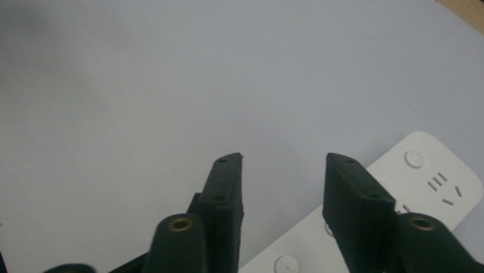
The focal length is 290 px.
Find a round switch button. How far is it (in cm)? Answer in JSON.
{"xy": [287, 267], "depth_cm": 17.0}
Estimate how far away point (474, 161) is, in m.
0.259
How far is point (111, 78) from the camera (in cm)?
26.1
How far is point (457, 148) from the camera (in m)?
0.264
